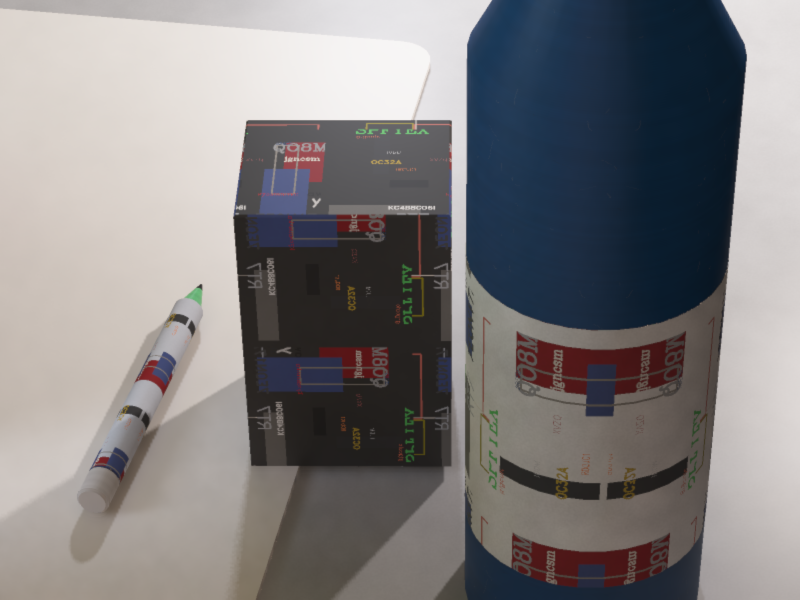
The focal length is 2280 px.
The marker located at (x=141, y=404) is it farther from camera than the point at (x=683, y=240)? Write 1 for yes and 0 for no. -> 1
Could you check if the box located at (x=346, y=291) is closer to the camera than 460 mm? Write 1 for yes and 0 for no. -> 0
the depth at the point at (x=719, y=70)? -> 694 mm
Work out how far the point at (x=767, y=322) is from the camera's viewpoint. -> 982 mm
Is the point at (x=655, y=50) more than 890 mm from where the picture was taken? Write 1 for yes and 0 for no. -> 0
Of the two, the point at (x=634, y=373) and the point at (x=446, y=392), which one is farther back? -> the point at (x=446, y=392)
